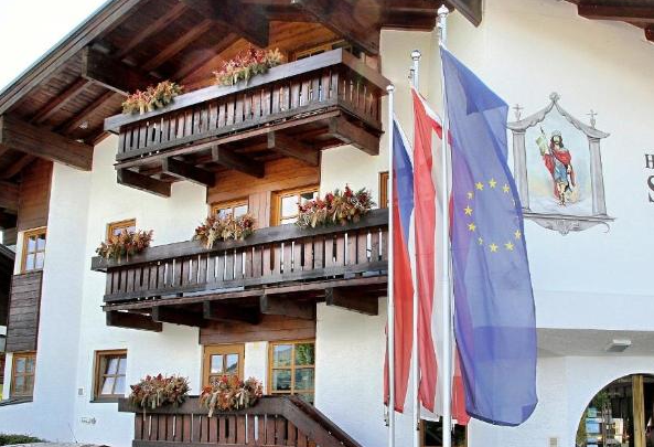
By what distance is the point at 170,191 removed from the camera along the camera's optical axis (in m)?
18.2

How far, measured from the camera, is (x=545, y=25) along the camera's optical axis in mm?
12304

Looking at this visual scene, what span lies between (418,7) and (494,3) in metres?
1.95

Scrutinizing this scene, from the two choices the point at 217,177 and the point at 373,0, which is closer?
the point at 373,0

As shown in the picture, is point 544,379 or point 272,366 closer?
point 544,379

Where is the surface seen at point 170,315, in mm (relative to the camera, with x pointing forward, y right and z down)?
(16190, -3050, 1792)

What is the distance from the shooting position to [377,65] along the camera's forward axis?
14.9 m

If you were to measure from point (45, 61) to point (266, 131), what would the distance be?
580cm

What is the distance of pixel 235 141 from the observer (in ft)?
50.4

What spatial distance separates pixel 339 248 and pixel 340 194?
0.88m

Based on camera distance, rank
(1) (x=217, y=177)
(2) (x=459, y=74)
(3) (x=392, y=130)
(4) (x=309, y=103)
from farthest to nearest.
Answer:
(1) (x=217, y=177) → (4) (x=309, y=103) → (3) (x=392, y=130) → (2) (x=459, y=74)

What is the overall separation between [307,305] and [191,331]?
3.37 m

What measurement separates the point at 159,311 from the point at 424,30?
23.6 feet

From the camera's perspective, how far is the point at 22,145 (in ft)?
62.2

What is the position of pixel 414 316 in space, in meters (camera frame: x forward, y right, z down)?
(9.51, 1.01, 1.08)

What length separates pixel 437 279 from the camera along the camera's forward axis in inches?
381

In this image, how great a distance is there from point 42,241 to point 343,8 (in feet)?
35.9

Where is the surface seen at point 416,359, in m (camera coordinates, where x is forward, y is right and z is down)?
(9.55, 1.05, 1.59)

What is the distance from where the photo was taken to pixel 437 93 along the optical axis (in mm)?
13759

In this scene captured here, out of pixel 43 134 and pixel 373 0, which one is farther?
pixel 43 134

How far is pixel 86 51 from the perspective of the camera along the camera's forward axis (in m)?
16.9

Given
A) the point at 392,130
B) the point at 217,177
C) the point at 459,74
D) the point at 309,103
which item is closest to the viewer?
the point at 459,74

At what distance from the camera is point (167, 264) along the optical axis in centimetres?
1598
